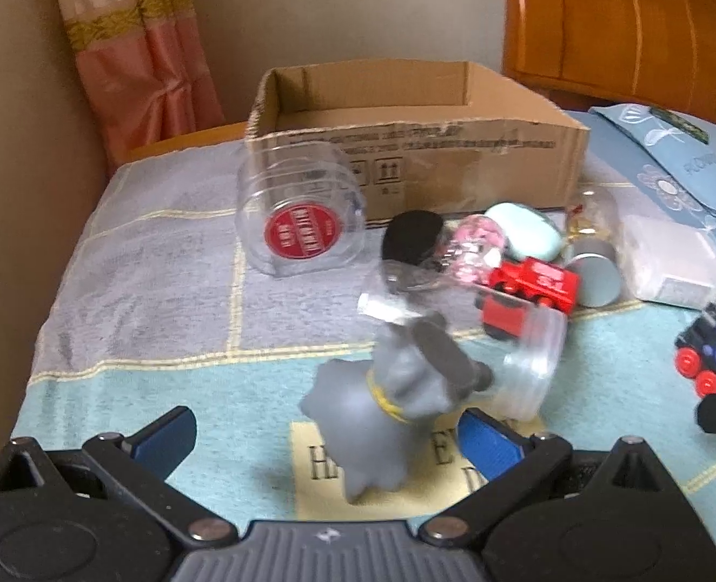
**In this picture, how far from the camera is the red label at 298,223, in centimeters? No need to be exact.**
22 cm

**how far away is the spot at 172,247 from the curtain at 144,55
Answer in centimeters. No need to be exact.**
50 cm

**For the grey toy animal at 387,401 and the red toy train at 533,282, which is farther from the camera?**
the red toy train

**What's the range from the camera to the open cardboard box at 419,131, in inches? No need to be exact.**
10 in

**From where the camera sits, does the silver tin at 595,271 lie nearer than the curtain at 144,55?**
yes

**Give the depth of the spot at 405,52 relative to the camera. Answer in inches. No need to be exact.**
35 in

